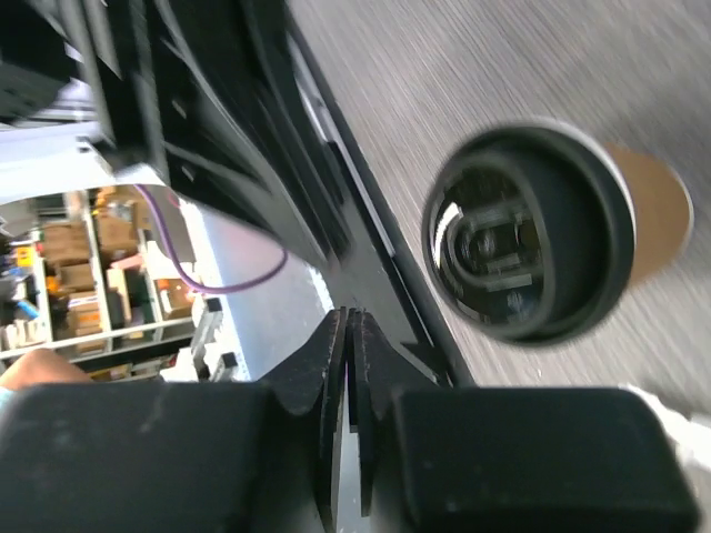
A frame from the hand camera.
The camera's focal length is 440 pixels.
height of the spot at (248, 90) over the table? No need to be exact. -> It's 18 cm up.
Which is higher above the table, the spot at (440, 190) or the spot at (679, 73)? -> The spot at (440, 190) is higher.
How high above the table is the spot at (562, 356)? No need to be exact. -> It's 0 cm up.
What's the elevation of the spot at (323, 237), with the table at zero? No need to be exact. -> It's 16 cm up.
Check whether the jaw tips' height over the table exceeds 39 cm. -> nope
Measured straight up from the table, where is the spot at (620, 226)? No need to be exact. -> It's 10 cm up.
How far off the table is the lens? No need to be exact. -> The camera is at 24 cm.
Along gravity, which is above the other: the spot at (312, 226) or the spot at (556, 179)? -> The spot at (312, 226) is higher.
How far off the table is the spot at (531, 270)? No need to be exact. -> It's 11 cm up.
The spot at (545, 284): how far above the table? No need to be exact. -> Its height is 11 cm.
